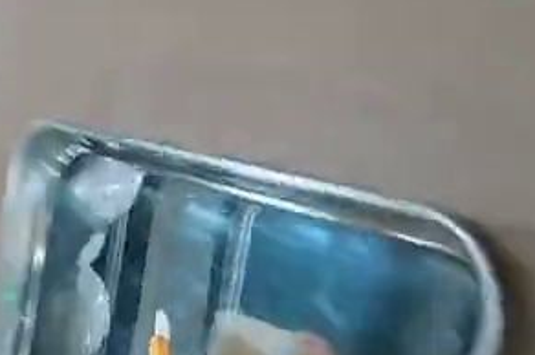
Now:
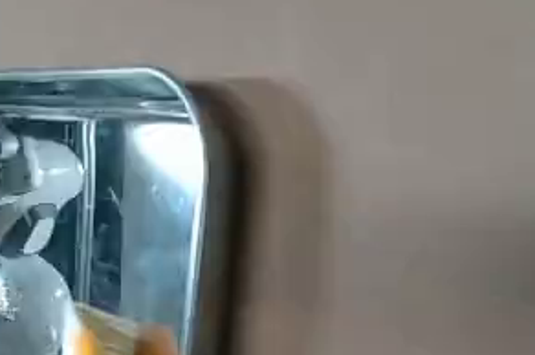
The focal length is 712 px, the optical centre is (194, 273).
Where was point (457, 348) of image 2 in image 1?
out of view
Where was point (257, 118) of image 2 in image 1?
[533, 273]
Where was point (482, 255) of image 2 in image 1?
out of view
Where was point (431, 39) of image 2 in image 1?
out of view
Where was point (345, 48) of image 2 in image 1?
out of view
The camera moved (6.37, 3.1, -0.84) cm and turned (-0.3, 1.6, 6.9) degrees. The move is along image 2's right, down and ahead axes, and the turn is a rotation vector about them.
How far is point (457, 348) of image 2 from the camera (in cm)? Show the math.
In image 1: out of view, so can't triangulate
Estimated depth ≈ 15.0 cm
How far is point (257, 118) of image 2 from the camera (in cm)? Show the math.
In image 1: (533, 273)
Lens distortion: small
Corrected for the turn = (533, 273) rotated by (0.3, -1.6, -6.9) degrees = (506, 230)
Parallax in x = 506 − 257 = 249 px
Pixels from centre = 506 − 194 = 312 px
Depth = (focal length × move right − pixels from centre × move ahead) ÷ parallax = (712 × 6.37 − 312 × (-0.84)) ÷ 249 = (4535.44 − (-262.08)) ÷ 249 = 4797.52 ÷ 249 = 19.3 cm
